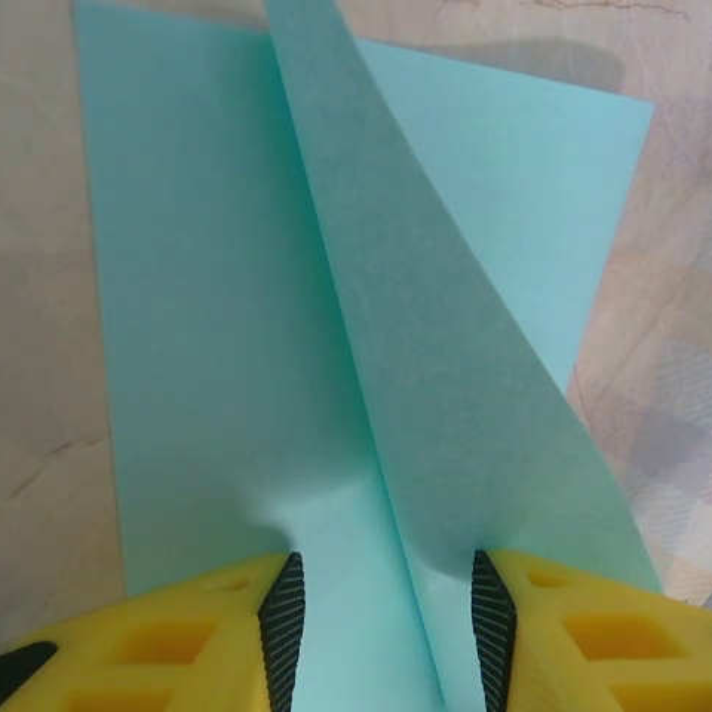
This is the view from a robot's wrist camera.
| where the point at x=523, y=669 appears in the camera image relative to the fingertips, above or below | below |
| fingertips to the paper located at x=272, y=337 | left: 1.4 centimetres; up: 4.2 centimetres; back: 0.1 centimetres |
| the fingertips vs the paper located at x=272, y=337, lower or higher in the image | lower |
